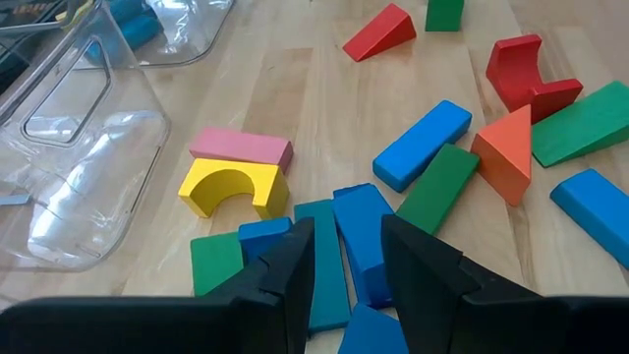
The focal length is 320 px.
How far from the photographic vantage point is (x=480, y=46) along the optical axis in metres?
0.27

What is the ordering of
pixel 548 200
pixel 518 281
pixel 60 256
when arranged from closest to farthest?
1. pixel 518 281
2. pixel 548 200
3. pixel 60 256

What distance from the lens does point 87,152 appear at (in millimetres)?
192

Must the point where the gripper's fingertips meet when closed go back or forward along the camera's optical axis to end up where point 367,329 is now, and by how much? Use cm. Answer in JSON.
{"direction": "forward", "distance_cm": 3.2}

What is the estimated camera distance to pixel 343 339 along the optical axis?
14.5 cm

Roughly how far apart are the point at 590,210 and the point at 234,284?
0.19 metres

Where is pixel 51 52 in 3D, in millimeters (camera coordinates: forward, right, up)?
(161, -136, 65)

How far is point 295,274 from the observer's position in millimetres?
68

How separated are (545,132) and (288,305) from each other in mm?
216

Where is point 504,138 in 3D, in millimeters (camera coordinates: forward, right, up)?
(183, 108, 24)

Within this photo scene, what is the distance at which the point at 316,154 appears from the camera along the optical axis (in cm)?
23.2

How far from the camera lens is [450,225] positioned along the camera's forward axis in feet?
0.61

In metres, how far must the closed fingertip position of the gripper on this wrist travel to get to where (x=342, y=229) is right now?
0.06

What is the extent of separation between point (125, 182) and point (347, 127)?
0.569 ft

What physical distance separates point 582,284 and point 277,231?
15.8 cm

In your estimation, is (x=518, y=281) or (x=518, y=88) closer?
(x=518, y=281)

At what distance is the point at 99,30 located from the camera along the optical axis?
0.627 feet

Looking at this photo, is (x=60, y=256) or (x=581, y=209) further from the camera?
(x=60, y=256)

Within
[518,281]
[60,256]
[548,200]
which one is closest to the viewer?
[518,281]

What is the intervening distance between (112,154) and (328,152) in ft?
0.49

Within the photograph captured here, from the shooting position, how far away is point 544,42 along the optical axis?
10.27 inches

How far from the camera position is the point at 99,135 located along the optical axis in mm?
199

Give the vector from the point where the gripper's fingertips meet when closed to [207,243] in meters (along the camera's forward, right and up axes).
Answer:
(0.066, -0.070, -0.016)

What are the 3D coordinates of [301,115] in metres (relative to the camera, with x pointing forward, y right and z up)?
(0.257, -0.013, 0.052)

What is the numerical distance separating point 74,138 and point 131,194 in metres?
0.07

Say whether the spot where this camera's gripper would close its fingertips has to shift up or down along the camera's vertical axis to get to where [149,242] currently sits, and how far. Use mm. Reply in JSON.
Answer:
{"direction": "down", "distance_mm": 22}

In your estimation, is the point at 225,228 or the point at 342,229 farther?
the point at 225,228
